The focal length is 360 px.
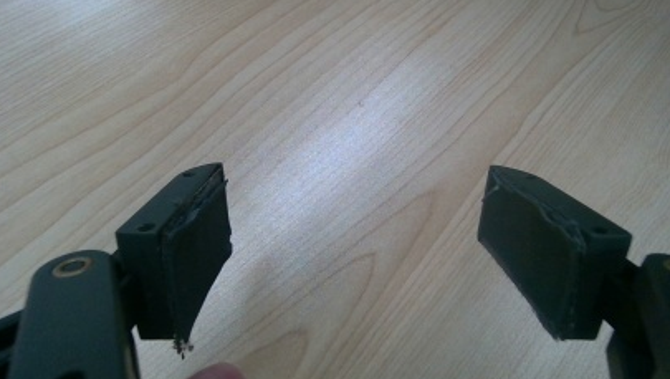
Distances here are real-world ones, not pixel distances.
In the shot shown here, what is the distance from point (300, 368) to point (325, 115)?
10.8cm

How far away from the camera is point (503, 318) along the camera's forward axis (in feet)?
0.463

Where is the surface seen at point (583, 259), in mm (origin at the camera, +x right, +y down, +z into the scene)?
(49, 14, 70)

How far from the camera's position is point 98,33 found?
17.5 centimetres

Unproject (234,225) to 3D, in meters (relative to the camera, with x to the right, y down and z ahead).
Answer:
(-0.041, 0.015, 0.145)

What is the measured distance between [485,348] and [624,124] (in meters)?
0.140

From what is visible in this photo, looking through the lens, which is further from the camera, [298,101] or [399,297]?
[298,101]

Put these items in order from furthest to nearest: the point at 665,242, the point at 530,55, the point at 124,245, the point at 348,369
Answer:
the point at 530,55, the point at 665,242, the point at 348,369, the point at 124,245

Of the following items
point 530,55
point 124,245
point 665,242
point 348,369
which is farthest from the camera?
point 530,55

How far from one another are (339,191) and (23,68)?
156 millimetres

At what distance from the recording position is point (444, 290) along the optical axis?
0.143 m

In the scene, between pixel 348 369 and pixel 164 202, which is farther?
pixel 348 369

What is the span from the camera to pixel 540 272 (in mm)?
82

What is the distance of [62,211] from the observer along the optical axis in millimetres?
141

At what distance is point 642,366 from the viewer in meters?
0.062

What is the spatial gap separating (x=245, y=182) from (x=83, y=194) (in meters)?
0.065

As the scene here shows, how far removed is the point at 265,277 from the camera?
0.139m

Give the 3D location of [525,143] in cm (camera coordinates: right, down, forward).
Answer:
(9.2, -2.2, 17.4)

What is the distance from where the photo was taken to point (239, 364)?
0.415ft

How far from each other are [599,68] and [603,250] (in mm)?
177

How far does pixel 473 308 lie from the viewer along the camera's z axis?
0.465 feet

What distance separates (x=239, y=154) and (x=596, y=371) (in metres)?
0.167

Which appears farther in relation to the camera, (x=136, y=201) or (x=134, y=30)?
(x=134, y=30)
